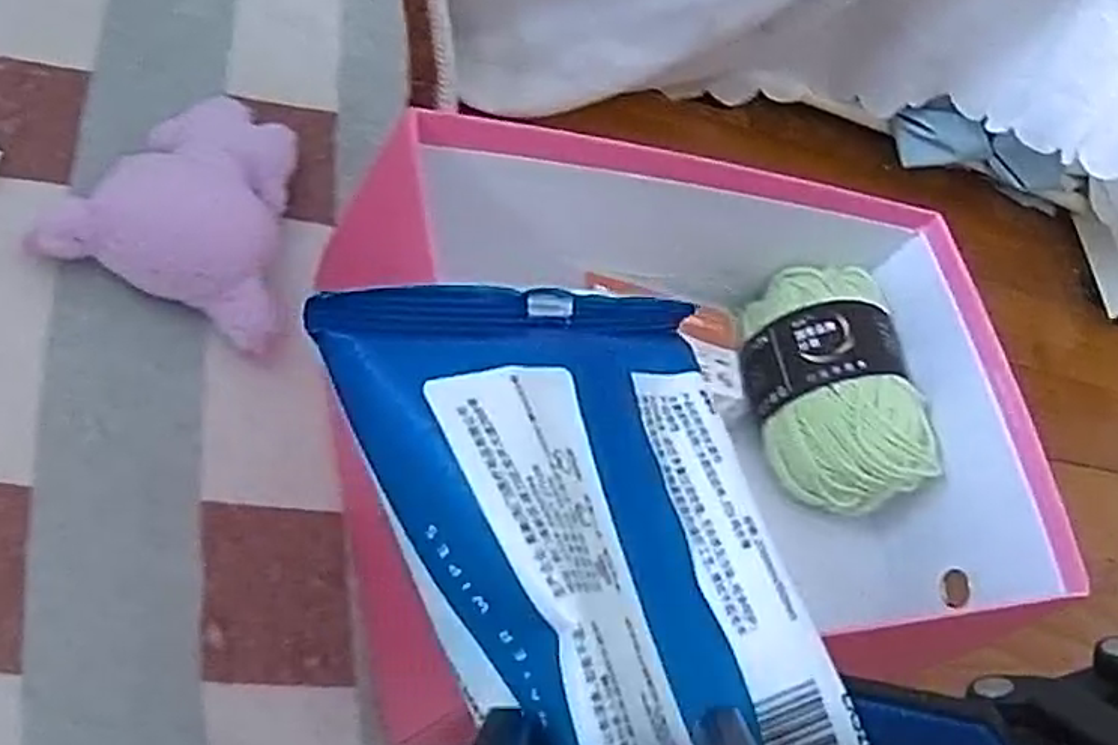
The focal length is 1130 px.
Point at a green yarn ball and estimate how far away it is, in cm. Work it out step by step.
Position in the image: (842, 403)
Endpoints: (780, 270), (878, 509)
Apparent size = √((878 − 780)² + (509 − 270)²) = 258 px
Physical size ≈ 12.3 cm
Depth = focal length × physical size ÷ apparent size = 1130 × 12.3 ÷ 258 = 53.9 cm
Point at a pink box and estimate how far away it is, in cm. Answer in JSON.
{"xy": [383, 223], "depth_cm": 37.9}
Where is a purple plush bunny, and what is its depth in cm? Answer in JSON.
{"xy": [190, 223], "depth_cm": 39.7}
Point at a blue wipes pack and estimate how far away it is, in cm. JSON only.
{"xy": [577, 506], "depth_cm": 16.4}
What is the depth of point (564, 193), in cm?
44.0
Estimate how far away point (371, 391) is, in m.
0.16
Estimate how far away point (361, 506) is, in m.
0.41
